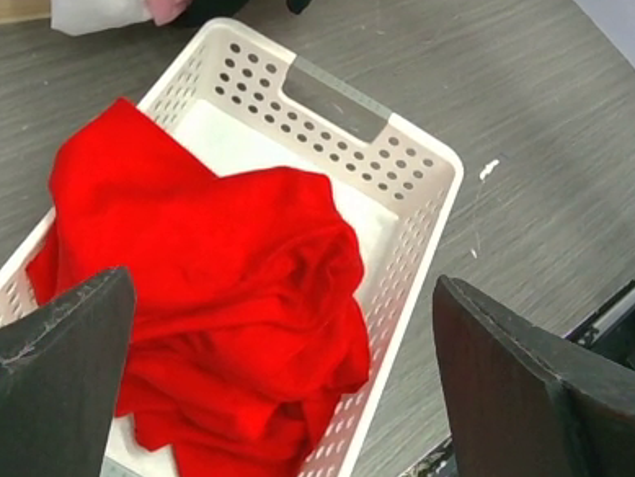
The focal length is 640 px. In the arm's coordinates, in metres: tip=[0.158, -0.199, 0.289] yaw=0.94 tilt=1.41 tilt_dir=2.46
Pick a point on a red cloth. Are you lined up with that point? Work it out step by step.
Red cloth: at (248, 340)
Spot straight below the gripper: (150, 463)
Offset right in the image ≈ 0.033 m
Offset up in the image ≈ 0.045 m
Image right, in the arm's axes = (cos(yaw), sin(yaw)) = (cos(0.94), sin(0.94)) = (0.590, 0.808)
Image up, in the arm's axes = (-sin(yaw), cos(yaw)) = (-0.808, 0.590)
Move = offset right × image right + offset up × image up = 0.033 × (0.590, 0.808) + 0.045 × (-0.808, 0.590) = (-0.017, 0.053) m
Goal = tip + move = (0.158, -0.199) + (-0.017, 0.053) = (0.141, -0.146) m
Distance to move = √((-0.017)² + 0.053²) = 0.056 m
Lined up (within 0.02 m)? 0.056 ≥ 0.02, so no
